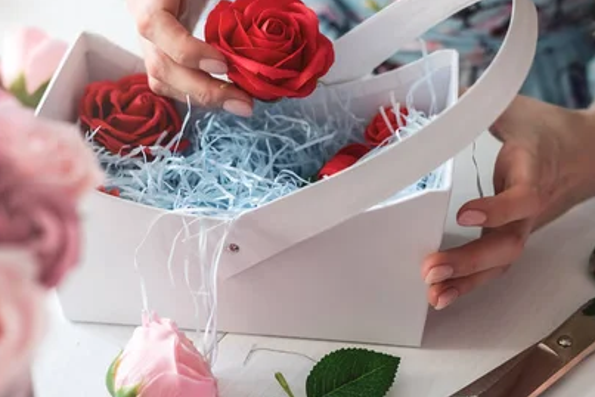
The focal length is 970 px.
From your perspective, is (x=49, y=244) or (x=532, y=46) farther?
(x=532, y=46)

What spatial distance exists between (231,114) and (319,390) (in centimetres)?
17

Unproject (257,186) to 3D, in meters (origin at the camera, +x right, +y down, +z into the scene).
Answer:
(-0.02, -0.01, 0.52)

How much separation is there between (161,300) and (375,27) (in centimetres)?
20

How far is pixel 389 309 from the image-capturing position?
53cm

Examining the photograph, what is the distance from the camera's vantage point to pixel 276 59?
1.64ft

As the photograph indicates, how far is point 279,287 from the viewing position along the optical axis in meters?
0.52

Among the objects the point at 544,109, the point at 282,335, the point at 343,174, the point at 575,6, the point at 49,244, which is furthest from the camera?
the point at 575,6

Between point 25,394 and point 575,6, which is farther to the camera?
point 575,6

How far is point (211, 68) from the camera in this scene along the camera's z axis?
521 millimetres

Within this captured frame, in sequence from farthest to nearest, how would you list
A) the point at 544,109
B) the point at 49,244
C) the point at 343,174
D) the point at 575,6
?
the point at 575,6 → the point at 544,109 → the point at 343,174 → the point at 49,244

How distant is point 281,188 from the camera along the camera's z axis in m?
0.52

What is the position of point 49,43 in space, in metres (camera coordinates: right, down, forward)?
(-0.17, -0.10, 0.66)

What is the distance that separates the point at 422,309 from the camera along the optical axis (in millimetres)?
528

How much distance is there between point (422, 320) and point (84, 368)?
0.60ft

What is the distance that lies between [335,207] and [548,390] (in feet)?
0.53

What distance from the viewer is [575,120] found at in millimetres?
660

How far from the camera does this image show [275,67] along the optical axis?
50 cm

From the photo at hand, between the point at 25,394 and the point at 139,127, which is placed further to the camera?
the point at 139,127

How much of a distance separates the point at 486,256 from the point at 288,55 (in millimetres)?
159

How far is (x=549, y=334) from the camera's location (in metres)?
0.54

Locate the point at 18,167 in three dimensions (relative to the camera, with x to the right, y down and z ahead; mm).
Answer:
(-73, -8, 256)

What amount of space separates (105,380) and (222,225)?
11cm
